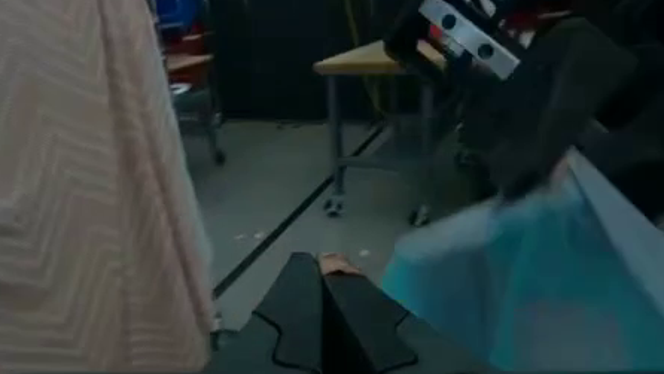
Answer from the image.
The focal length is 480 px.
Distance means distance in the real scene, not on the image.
d(pixel (256,289), pixel (262,228)): 72 centimeters
distance from camera to pixel (204,130): 501 centimeters
lens-to-pixel (550,58) distance: 17 centimeters
deeper object, pixel (218,195) vs pixel (96,173): pixel (218,195)
pixel (210,166) distance from pixel (204,130): 69 centimeters
